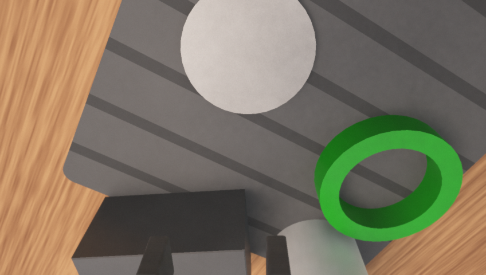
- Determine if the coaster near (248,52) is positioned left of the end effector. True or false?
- false
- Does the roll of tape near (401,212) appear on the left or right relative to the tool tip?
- Pretty sure it's right.
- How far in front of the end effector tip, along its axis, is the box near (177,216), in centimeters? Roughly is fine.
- Approximately 10 cm.
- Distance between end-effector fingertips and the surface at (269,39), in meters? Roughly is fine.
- approx 0.14 m
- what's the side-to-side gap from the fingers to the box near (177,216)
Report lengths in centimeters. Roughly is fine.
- Around 4 cm left.
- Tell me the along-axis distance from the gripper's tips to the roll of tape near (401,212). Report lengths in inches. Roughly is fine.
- The roll of tape near (401,212): 5 in.
